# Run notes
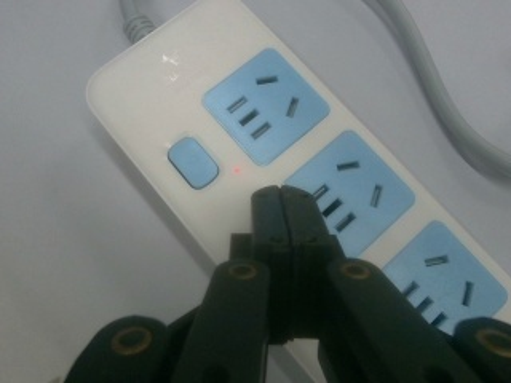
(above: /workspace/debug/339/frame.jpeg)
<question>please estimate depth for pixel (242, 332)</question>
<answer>The camera is 5.5 cm from pixel (242, 332).</answer>
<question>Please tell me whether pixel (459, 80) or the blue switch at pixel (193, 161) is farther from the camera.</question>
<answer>That's pixel (459, 80).</answer>
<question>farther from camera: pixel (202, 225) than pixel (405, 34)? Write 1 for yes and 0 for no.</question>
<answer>0</answer>
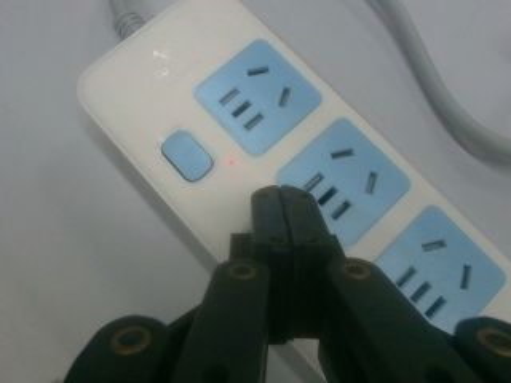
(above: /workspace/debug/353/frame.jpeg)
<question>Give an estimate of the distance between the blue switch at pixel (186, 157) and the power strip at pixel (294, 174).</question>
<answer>They're about 3.7 cm apart.</answer>
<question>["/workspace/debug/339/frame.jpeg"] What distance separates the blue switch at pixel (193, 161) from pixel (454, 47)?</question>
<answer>Straight line: 13.8 cm.</answer>
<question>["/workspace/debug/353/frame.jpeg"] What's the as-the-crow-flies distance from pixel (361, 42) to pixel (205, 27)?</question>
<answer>Just about 7.7 cm.</answer>
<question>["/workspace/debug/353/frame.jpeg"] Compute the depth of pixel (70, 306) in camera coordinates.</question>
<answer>I'd estimate 13.1 cm.</answer>
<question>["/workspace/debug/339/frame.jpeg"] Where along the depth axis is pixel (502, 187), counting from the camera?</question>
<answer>Roughly 15.2 cm.</answer>
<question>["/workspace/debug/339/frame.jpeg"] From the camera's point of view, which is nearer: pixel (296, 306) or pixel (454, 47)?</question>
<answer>Should be pixel (296, 306).</answer>
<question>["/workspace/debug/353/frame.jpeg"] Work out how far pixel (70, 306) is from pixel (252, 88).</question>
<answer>roughly 10.8 cm</answer>
